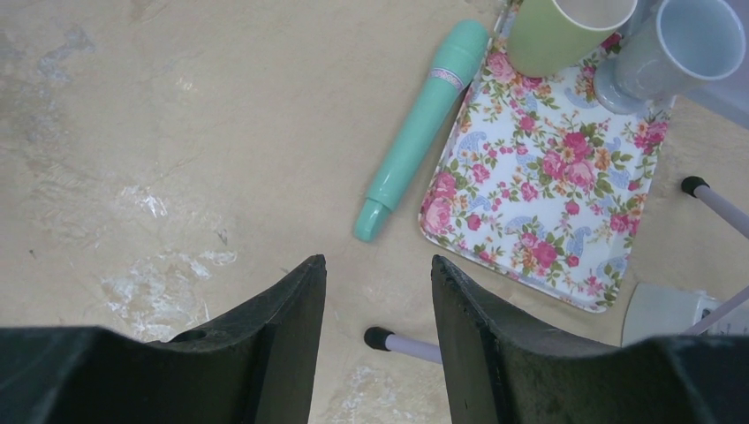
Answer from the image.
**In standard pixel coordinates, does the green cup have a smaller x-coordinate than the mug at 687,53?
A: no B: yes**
B

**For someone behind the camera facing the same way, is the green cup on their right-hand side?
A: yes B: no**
A

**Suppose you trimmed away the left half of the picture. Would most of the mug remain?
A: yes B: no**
A

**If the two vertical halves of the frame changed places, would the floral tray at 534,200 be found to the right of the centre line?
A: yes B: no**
B

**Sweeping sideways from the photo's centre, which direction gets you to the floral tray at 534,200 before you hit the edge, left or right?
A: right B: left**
A

